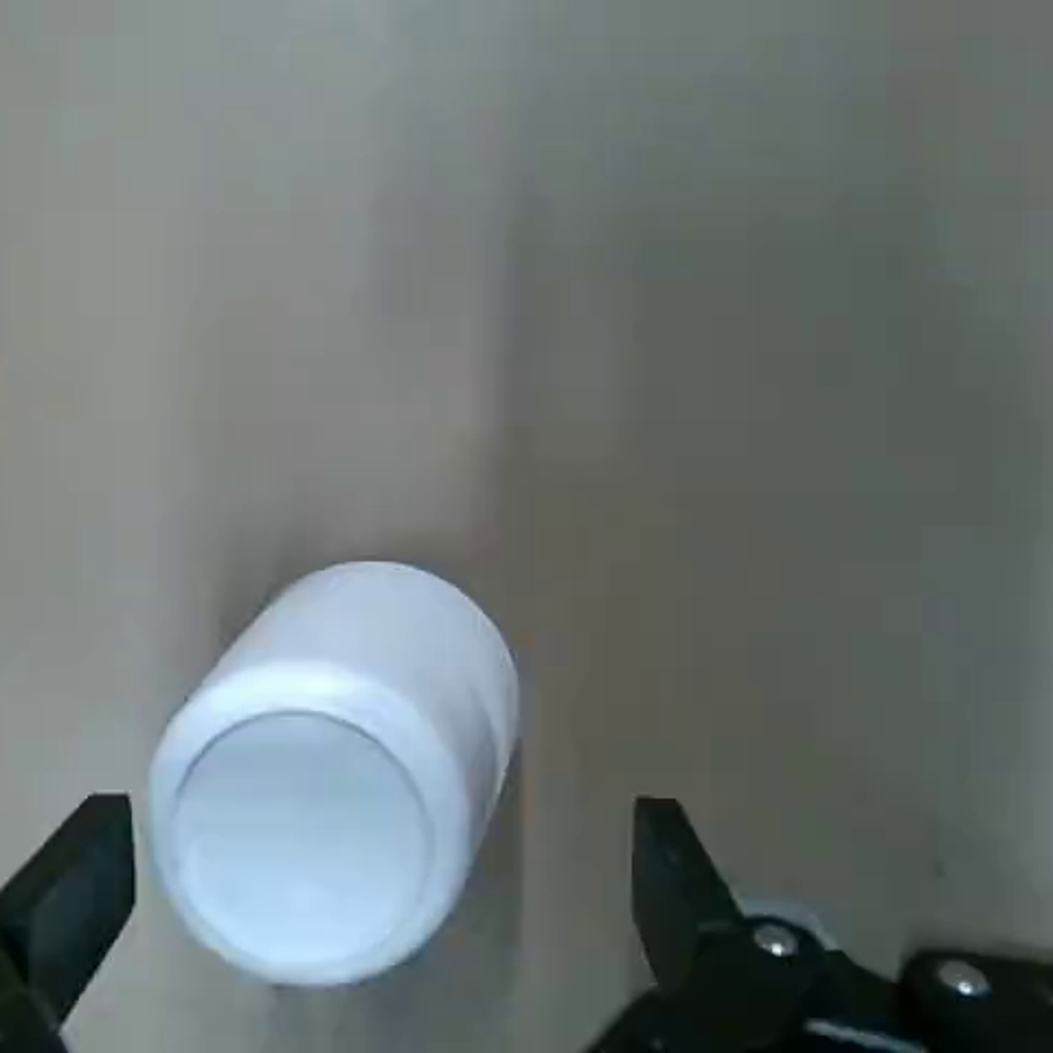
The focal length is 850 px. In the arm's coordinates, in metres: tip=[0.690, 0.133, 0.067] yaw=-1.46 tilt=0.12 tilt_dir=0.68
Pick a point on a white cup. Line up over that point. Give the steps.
White cup: pixel (330, 773)
Going straight down, the gripper lands at: (388, 814)
Gap right in the picture ≈ -0.007 m
Gap up in the picture ≈ 0.014 m
Picture right, in the arm's axes = (cos(yaw), sin(yaw)) = (cos(-1.46), sin(-1.46)) = (0.111, -0.994)
Picture up, in the arm's axes = (-sin(yaw), cos(yaw)) = (0.994, 0.111)
Move = gap right · picture right + gap up · picture up = -0.007 · (0.111, -0.994) + 0.014 · (0.994, 0.111) = (0.013, 0.009) m
Target = tip + move = (0.690, 0.133) + (0.013, 0.009) = (0.703, 0.142) m
Length of the move = √(0.013² + 0.009²) = 0.016 m
Lined up already (within 0.02 m)? 0.016 < 0.02, so yes
